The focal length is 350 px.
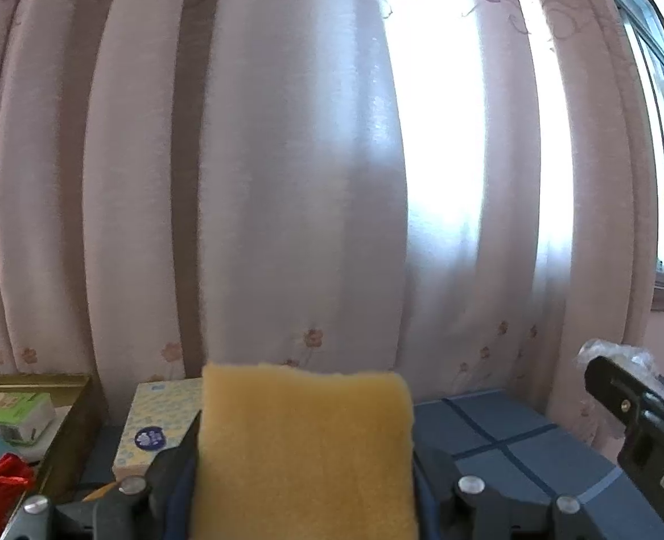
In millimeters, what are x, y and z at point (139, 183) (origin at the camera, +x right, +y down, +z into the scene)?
(-155, -77, 250)

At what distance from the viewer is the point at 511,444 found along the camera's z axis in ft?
0.937

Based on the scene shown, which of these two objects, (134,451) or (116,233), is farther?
(116,233)

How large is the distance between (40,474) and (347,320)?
0.291m

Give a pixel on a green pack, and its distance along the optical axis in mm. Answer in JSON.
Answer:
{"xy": [13, 416], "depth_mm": 164}

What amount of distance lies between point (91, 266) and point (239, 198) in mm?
143

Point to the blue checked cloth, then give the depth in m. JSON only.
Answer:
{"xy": [528, 453], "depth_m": 0.266}

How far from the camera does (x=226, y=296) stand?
0.300 m

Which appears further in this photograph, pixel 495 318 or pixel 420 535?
pixel 495 318

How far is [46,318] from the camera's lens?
0.246m

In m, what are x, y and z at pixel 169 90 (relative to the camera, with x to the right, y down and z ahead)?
(-0.129, -0.157, 0.242)

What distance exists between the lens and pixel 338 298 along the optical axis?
32.5 cm

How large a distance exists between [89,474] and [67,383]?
11.3 centimetres

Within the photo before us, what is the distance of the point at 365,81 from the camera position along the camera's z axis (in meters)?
0.288

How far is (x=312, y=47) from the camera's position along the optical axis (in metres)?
0.273

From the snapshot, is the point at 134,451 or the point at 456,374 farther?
the point at 456,374

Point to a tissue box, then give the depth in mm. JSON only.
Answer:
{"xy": [156, 423], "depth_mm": 209}

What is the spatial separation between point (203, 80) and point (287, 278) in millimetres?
203

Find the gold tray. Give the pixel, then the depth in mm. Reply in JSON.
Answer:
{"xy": [75, 412], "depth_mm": 213}

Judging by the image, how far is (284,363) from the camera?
0.328 meters

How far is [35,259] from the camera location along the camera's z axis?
0.229m
